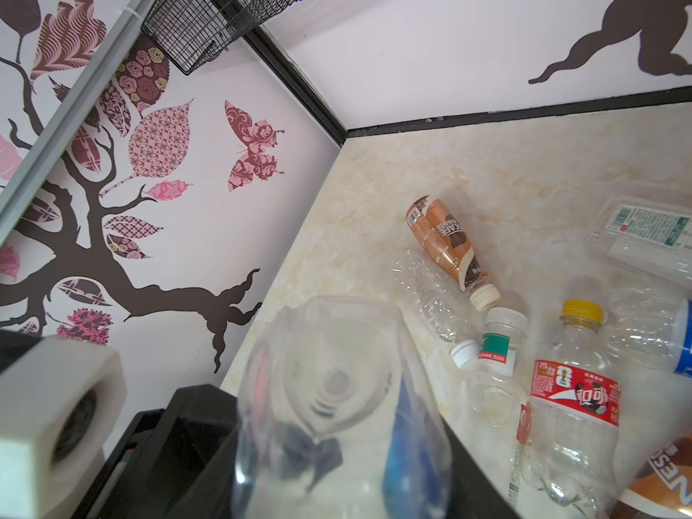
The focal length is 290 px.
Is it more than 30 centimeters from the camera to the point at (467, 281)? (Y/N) Y
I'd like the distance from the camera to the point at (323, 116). 72.8 centimeters
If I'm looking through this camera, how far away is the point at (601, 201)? 33.9 centimeters
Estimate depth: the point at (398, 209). 53.1 centimeters
